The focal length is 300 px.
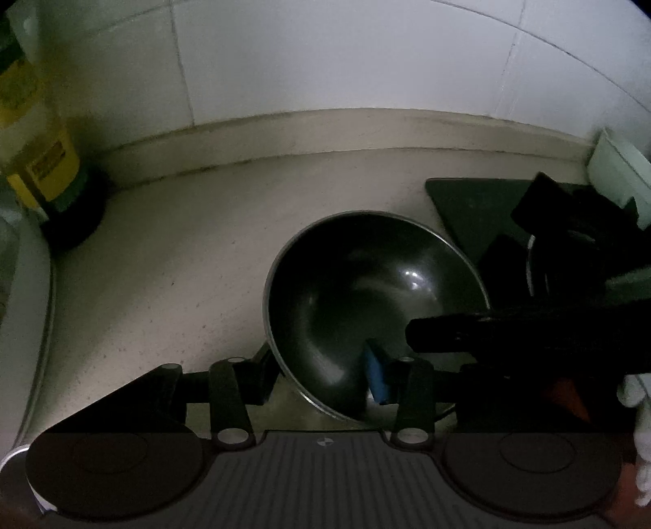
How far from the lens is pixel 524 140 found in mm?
311

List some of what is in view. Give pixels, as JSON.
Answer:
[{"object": "yellow-labelled bottle", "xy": [41, 163]}]

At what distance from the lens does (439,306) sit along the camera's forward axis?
0.162 m

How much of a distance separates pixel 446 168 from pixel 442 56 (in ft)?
0.394

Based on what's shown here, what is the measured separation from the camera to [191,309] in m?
0.193

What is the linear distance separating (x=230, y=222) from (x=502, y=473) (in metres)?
0.236

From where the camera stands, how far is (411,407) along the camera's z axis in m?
0.074

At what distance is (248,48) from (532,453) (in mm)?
288

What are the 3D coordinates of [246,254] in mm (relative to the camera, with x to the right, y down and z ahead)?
(-58, -17, 219)

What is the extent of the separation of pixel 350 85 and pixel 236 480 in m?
0.295

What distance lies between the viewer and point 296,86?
0.767 feet

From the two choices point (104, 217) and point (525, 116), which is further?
point (525, 116)

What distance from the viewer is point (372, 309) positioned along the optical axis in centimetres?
17.0

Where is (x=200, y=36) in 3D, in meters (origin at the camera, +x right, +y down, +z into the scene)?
(-0.099, -0.191, 0.169)

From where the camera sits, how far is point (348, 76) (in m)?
0.233

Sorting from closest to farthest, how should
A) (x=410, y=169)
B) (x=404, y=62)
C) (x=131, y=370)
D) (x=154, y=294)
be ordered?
1. (x=131, y=370)
2. (x=154, y=294)
3. (x=404, y=62)
4. (x=410, y=169)

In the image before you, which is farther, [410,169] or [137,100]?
[410,169]

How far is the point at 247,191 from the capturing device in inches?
10.00
